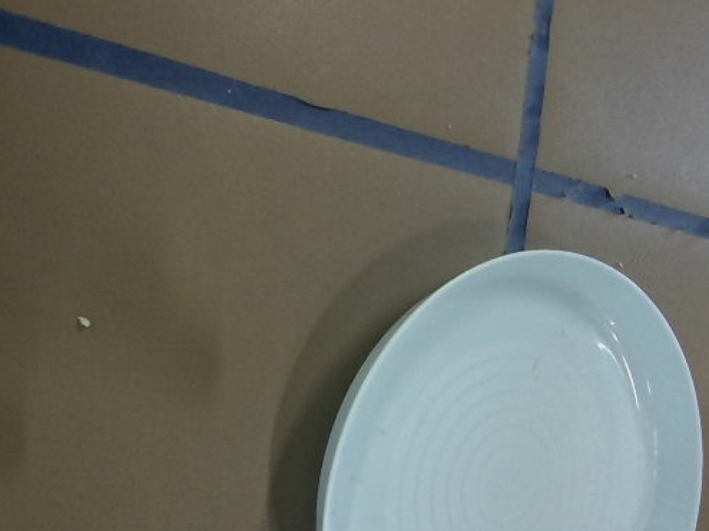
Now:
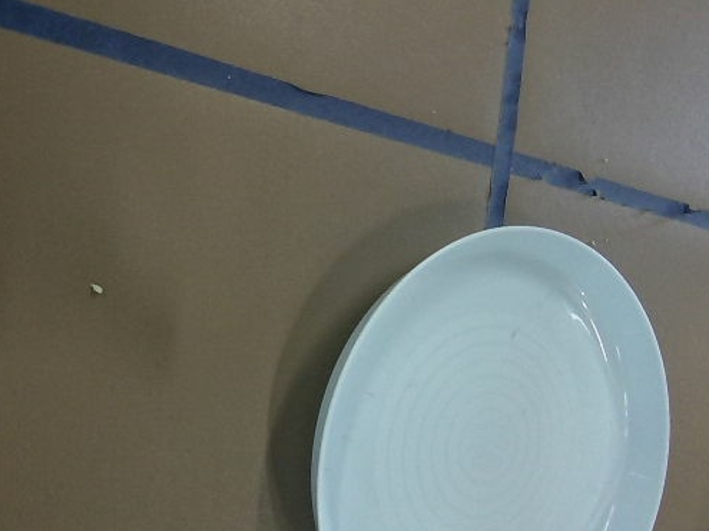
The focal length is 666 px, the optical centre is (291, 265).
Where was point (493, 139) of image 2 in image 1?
[514, 155]
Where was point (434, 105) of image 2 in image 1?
[451, 119]
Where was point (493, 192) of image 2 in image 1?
[514, 211]
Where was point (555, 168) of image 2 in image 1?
[579, 185]
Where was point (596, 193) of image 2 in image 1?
[624, 211]
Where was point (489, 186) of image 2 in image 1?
[509, 205]
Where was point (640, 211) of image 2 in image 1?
[671, 230]
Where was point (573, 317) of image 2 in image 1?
[601, 346]
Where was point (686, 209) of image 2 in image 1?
out of view
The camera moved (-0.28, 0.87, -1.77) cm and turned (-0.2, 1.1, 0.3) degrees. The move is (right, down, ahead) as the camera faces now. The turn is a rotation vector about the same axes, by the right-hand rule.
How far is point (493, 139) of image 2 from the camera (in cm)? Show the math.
In image 1: (514, 155)
Lens distortion: small
Corrected for the turn = (514, 155) rotated by (0.2, -1.1, -0.3) degrees = (499, 152)
Shift in y = 152 - 139 = 13 px
Pixels from centre = 152 - 265 = -113 px
Depth = (focal length * move down - pixels from centre * move ahead) / shift = (666 * 0.87 - (-113) * (-1.77)) / 13 = (579.42 - 200.01) / 13 = 379.41 / 13 = 29.2 cm
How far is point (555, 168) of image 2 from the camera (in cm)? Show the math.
In image 1: (579, 185)
Lens distortion: small
Corrected for the turn = (579, 185) rotated by (0.2, -1.1, -0.3) degrees = (564, 182)
Shift in y = 182 - 168 = 14 px
Pixels from centre = 182 - 265 = -83 px
Depth = (focal length * move down - pixels from centre * move ahead) / shift = (666 * 0.87 - (-83) * (-1.77)) / 14 = (579.42 - 146.91) / 14 = 432.51 / 14 = 30.9 cm
